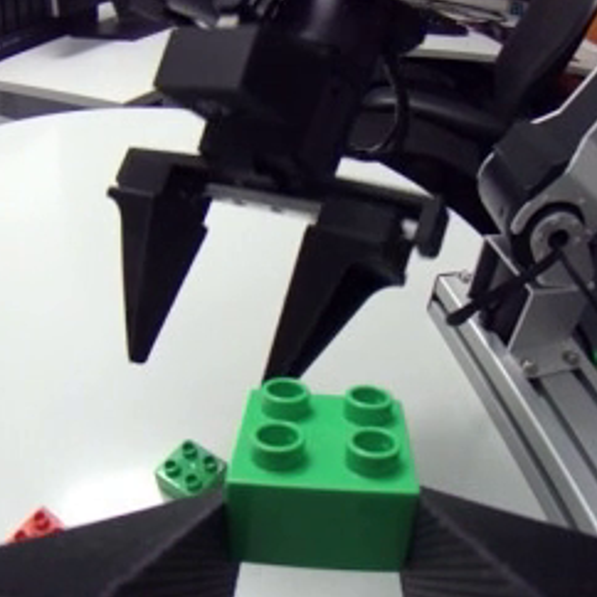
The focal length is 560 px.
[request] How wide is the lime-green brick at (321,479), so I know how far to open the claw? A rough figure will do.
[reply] approximately 3 centimetres
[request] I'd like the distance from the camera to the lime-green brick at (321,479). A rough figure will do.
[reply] approximately 9 centimetres
